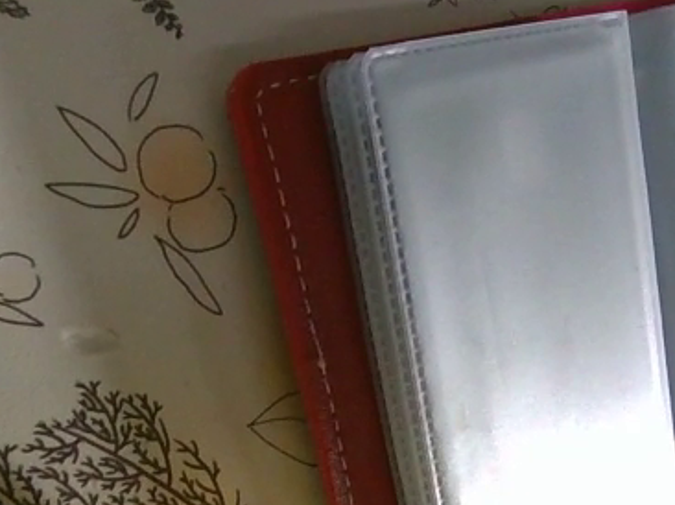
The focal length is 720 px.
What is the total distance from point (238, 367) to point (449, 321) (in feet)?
0.10

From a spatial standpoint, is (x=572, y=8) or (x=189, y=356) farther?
(x=572, y=8)

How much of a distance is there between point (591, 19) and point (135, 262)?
0.259ft

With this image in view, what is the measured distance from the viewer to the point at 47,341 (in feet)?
0.28

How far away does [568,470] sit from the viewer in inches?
4.50

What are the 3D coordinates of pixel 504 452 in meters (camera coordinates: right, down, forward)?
(0.025, 0.030, 0.106)

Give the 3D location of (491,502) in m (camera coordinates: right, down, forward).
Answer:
(0.023, 0.037, 0.105)

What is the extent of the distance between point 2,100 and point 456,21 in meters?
0.07

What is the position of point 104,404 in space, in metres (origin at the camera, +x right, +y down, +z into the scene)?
(-0.030, 0.019, 0.090)

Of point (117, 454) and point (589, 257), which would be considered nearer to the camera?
point (117, 454)

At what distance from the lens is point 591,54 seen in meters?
0.12

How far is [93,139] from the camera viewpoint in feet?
0.29

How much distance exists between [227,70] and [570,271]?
61mm

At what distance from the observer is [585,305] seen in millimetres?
116

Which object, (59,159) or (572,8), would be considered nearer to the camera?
(59,159)

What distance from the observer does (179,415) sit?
95 millimetres

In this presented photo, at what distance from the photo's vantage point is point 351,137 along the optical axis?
0.09 m

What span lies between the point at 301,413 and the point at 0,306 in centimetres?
4.4

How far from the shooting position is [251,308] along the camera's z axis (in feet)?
0.33

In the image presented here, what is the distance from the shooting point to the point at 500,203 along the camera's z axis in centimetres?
10.5

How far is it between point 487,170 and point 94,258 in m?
0.06
